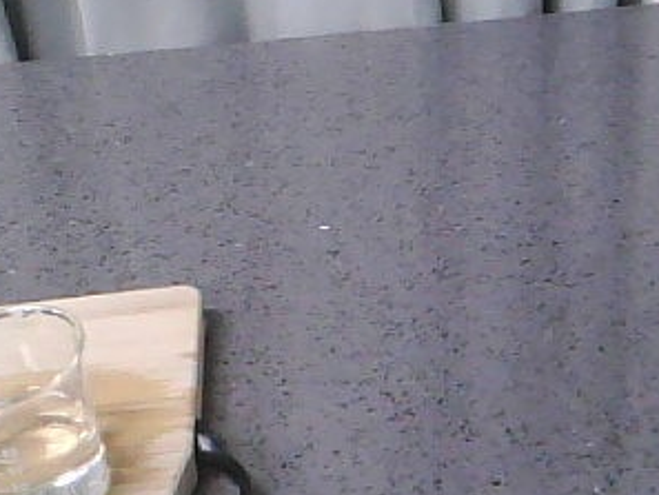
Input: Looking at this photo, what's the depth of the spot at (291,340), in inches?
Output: 18.6 in.
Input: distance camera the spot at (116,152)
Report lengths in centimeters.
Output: 62.7 cm.
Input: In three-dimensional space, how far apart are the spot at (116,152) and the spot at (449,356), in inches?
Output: 10.4 in.
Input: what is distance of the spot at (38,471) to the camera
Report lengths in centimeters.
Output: 35.7 cm.
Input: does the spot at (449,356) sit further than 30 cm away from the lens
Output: Yes.
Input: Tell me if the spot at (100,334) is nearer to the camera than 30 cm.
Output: No.
